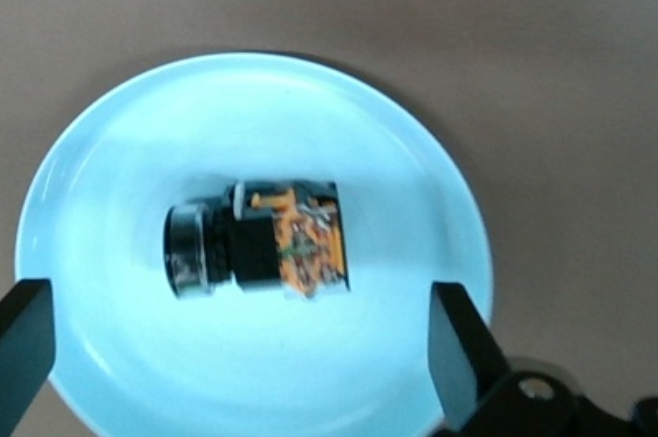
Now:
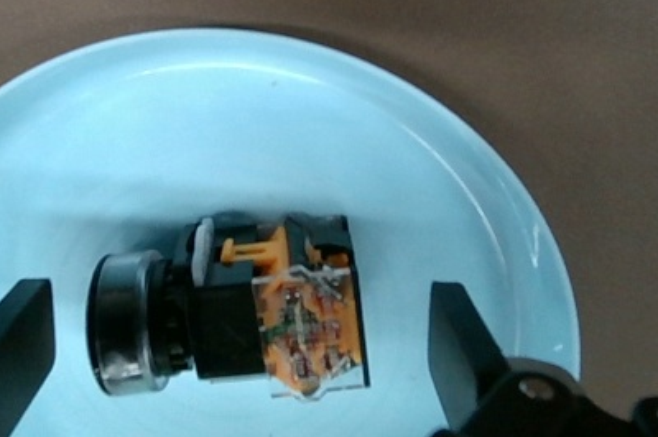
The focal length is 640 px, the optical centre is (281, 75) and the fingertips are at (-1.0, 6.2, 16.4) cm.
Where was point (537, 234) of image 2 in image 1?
[462, 193]
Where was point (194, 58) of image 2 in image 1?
[233, 73]
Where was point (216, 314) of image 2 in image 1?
[249, 240]
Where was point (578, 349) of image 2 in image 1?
[491, 277]
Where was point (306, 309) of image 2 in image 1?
[308, 236]
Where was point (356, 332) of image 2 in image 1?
[340, 253]
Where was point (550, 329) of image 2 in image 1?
[471, 259]
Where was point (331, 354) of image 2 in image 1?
[324, 267]
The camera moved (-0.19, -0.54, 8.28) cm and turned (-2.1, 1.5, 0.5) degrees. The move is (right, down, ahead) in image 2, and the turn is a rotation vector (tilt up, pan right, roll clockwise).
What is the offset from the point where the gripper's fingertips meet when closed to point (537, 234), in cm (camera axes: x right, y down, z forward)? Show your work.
Match in image 1: (462, 193)
Lens distortion: small
Without the rotation = (462, 193) rotated by (2.1, -1.5, -0.5) degrees = (444, 167)
Shift in x = 444 - 537 = -93 px
Pixels from centre = 444 - 281 = 163 px
Depth = (focal length · move right - pixels from centre · move ahead) / shift = (640 · (-0.19) - 163 · 8.28) / (-93) = (-121.6 - 1349.64) / (-93) = -1471.24 / (-93) = 15.8 cm
Right of the camera = (x - centre x) · depth / focal length = (537 - 281) · 15.8 / 640 = 6.3 cm
Down from the camera = (y - centre y) · depth / focal length = (234 - 75) · 15.8 / 640 = 3.9 cm
Offset = (right, down, depth) - fingertips = (6.3, 3.9, 15.8) - (-1.0, 6.2, 16.4) = (7.3, -2.3, -0.6) cm
Would the fingertips close on that exact spot? no
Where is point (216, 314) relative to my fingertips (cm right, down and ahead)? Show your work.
Match in image 1: (249, 240)
Lens distortion: small
Without the rotation = (249, 240) rotated by (2.1, -1.5, -0.5) degrees = (234, 216)
Shift in y = 216 - 314 = -98 px
Pixels from centre = 216 - 75 = 141 px
Depth = (focal length · move down - pixels from centre · move ahead) / shift = (640 · (-0.54) - 141 · 8.28) / (-98) = (-345.6 - 1167.48) / (-98) = -1513.08 / (-98) = 15.4 cm
Right of the camera = (x - centre x) · depth / focal length = (216 - 281) · 15.4 / 640 = -1.6 cm
Down from the camera = (y - centre y) · depth / focal length = (314 - 75) · 15.4 / 640 = 5.8 cm
Offset = (right, down, depth) - fingertips = (-1.6, 5.8, 15.4) - (-1.0, 6.2, 16.4) = (-0.6, -0.4, -1.0) cm
Would the fingertips close on that exact spot? yes
